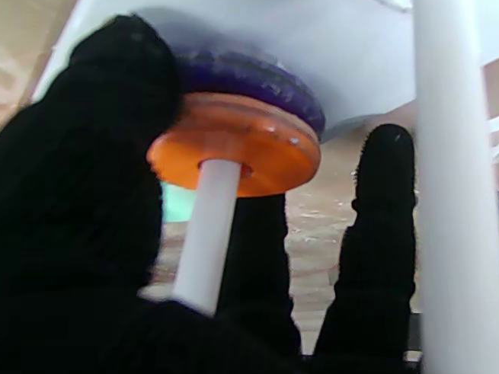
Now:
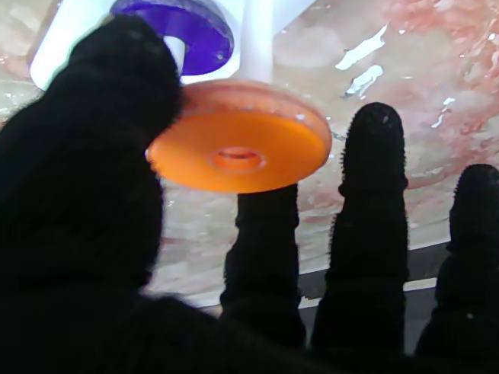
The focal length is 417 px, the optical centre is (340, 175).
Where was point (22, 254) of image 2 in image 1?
on the gripper
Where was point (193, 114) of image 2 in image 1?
moved
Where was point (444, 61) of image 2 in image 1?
out of view
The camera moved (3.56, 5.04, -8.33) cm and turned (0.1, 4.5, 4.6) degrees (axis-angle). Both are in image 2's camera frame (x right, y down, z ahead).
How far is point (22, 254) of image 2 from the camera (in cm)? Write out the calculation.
Same point in image 1: it moves with the camera, so can't triangulate
Depth by eye ≈ 5.5 cm
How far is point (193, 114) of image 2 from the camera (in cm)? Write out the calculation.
Same point in image 1: it moved, so can't triangulate
Depth by eye ≈ 10.5 cm
